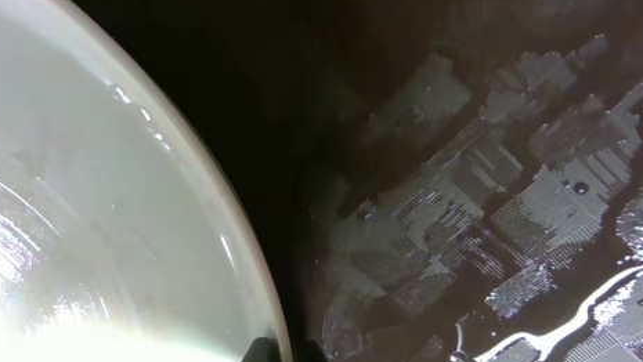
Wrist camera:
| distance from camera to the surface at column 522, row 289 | 8.8 cm. |
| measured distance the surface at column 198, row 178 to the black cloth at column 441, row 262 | No black cloth in this image. |
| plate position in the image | column 13, row 227 |
